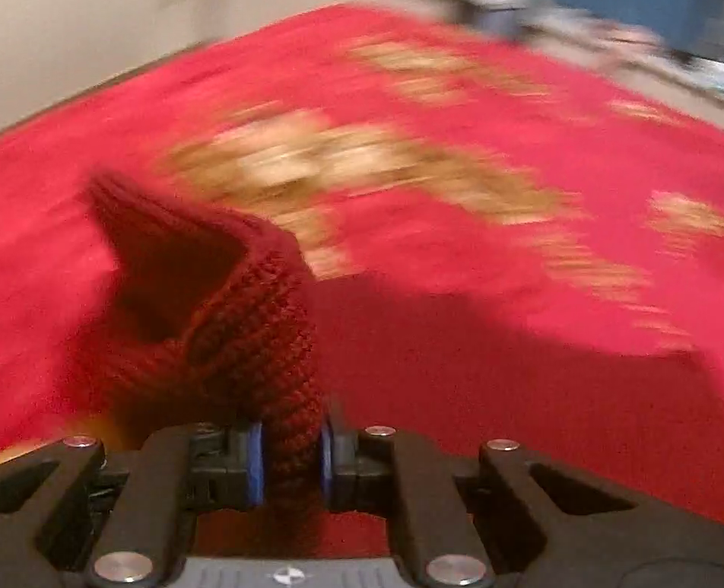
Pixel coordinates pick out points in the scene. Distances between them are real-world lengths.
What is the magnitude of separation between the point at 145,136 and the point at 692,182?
92.2 centimetres

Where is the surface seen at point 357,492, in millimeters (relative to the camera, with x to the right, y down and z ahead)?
(0, 37, 101)

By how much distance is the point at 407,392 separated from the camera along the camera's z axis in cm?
37.6

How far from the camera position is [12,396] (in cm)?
31.3

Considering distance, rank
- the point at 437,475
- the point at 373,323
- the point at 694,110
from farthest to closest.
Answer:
the point at 694,110 → the point at 373,323 → the point at 437,475

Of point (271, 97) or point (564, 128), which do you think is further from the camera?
point (564, 128)

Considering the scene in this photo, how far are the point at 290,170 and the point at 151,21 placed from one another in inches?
64.43

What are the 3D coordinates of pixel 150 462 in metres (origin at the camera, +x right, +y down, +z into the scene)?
(-0.034, 0.028, 0.087)

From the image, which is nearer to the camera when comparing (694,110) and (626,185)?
(626,185)

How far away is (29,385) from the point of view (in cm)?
32.3

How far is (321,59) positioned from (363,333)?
741 millimetres

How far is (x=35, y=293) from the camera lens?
1.270 ft

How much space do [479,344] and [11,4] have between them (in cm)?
154.7

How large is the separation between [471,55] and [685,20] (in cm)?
167.5

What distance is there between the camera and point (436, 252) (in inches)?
21.43

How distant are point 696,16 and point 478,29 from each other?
1211 millimetres

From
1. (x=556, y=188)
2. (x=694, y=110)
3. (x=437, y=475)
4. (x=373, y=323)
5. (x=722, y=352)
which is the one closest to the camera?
(x=437, y=475)

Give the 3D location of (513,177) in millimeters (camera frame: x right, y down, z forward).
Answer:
(203, -151, 723)

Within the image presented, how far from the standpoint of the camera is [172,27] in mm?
1951

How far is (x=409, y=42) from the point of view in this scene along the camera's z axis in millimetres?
1229

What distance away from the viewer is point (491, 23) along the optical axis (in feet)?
5.996

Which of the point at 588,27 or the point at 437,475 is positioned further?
the point at 588,27

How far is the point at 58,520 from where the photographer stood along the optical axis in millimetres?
67
